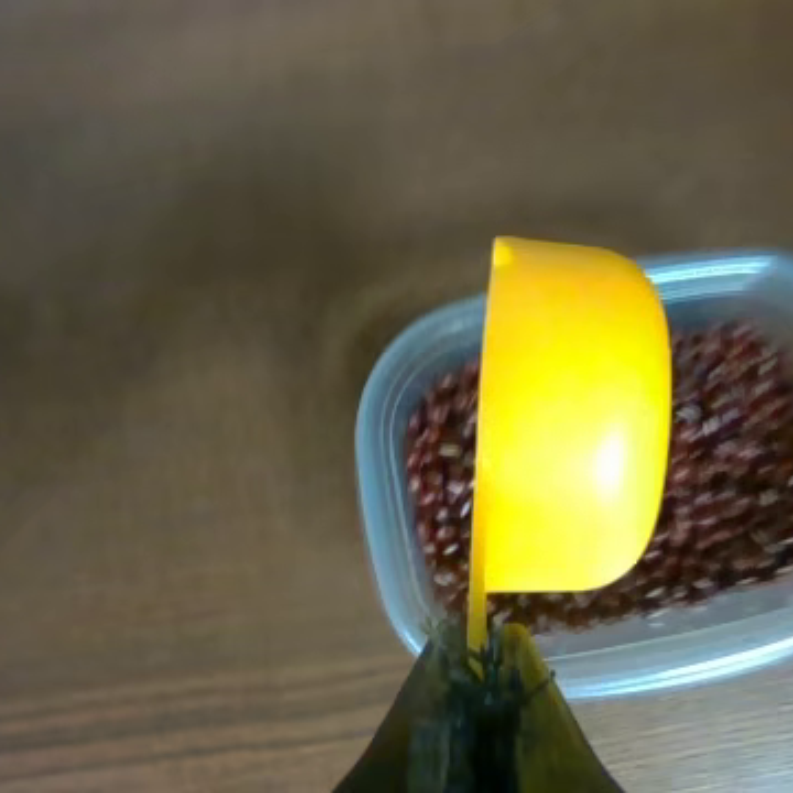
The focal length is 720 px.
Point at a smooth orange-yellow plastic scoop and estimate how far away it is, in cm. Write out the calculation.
Position in the image: (576, 355)
Opposite edges: (564, 589), (582, 248)
Span in the image = √((582 - 564)² + (589 - 248)²) = 341 px
Physical span ≈ 5.2 cm
Distance = focal length · physical span / span in the image = 720 · 5.2 / 341 = 11.0 cm
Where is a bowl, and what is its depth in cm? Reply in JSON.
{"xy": [763, 624], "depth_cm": 20.3}
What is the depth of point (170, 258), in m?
0.30
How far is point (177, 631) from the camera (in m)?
0.27
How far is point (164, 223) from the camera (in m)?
0.30
